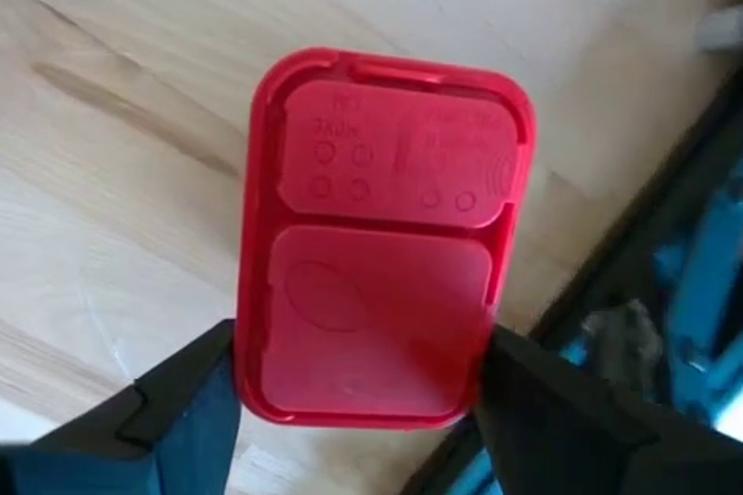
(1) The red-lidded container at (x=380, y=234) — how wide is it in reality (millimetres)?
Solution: Approximately 46 mm.
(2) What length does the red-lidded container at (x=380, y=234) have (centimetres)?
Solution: 6.5 cm or so.
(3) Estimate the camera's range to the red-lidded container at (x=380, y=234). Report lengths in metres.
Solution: Roughly 0.086 m from the viewpoint.
